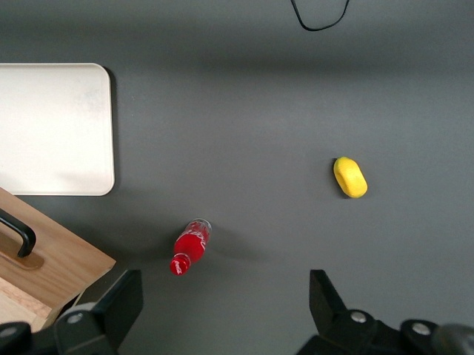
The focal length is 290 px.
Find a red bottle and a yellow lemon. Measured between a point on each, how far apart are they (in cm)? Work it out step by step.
Red bottle: pixel (189, 245), depth ≈ 47.7 cm
Yellow lemon: pixel (351, 180), depth ≈ 54.3 cm
Gap across the image ≈ 31.5 cm
Depth gap = 54.3 - 47.7 = 6.6 cm
Total distance = √(gap across the image² + depth gap²) = √(31.5² + 6.6²) = 32.2 cm
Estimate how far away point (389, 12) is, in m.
0.559
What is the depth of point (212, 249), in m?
0.617
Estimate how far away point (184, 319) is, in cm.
63.7
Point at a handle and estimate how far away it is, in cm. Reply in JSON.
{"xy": [27, 233], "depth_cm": 33.5}
